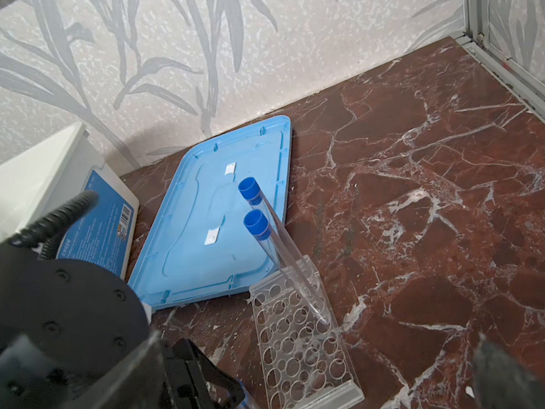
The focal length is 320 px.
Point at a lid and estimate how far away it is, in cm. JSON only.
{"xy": [202, 258], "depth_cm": 45.7}
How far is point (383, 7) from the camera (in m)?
0.612
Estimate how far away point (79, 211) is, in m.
0.156
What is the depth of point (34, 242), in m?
0.136
